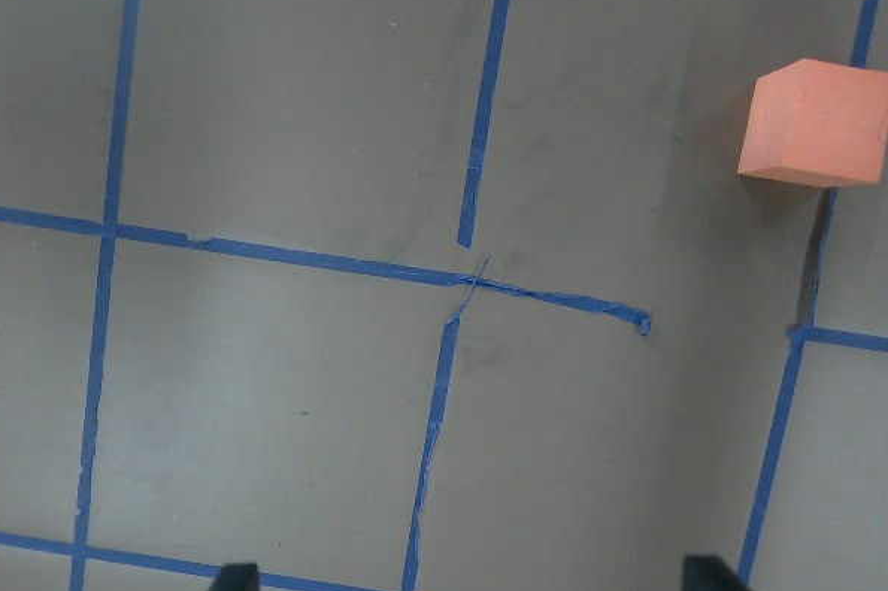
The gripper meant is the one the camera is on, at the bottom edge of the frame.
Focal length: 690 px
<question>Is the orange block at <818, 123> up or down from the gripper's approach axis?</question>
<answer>up</answer>
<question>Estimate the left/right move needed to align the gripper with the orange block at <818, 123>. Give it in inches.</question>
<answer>right by 8.7 in</answer>
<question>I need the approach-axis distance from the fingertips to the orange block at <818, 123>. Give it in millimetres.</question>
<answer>259 mm</answer>
